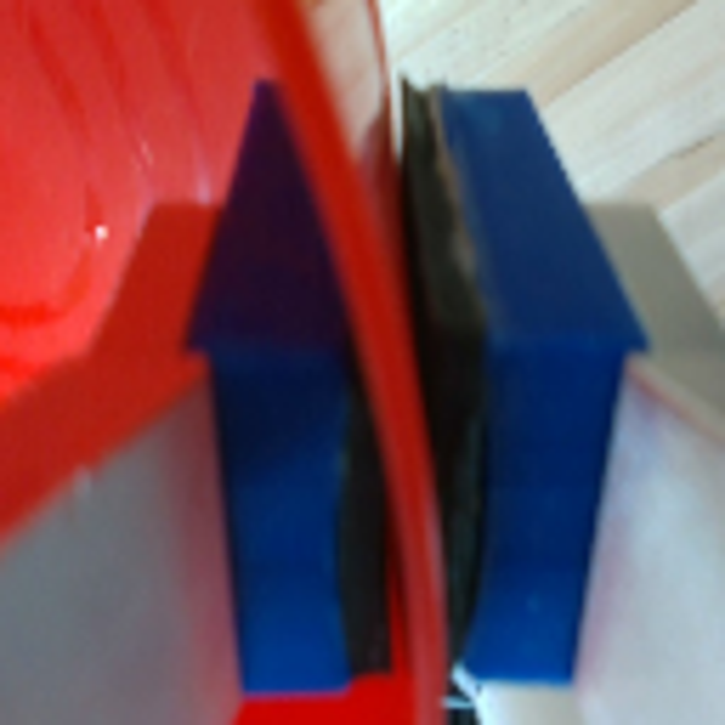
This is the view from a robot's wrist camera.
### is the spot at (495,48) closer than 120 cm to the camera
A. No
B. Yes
B. Yes

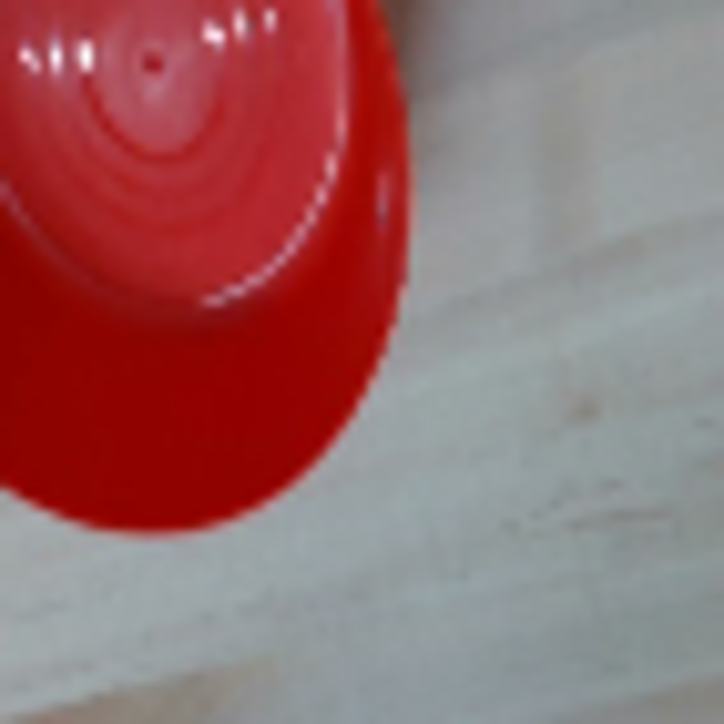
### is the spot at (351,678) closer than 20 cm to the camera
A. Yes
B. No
B. No

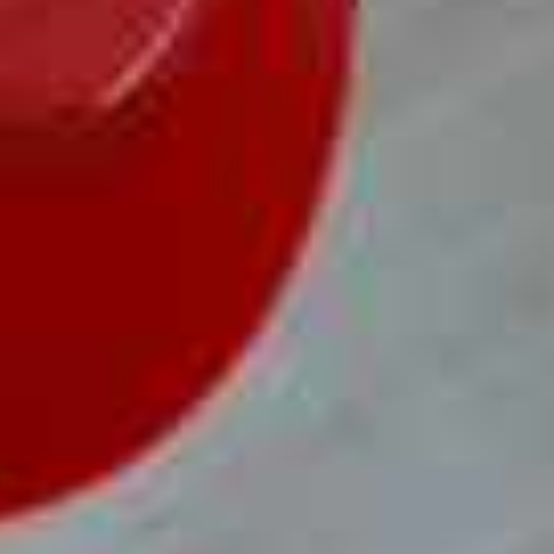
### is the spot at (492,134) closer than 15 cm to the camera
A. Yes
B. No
B. No

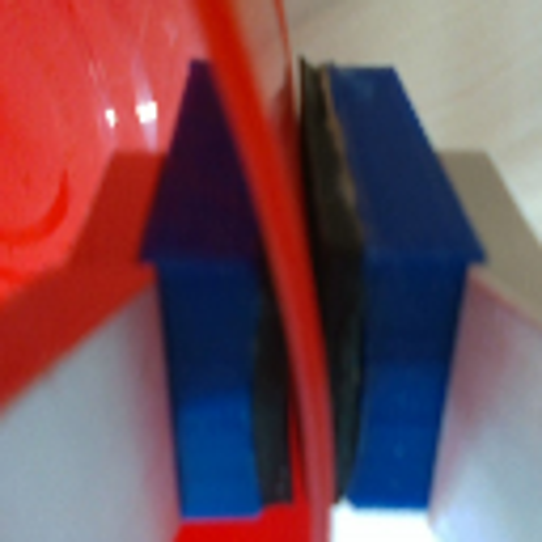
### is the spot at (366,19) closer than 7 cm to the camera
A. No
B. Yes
A. No

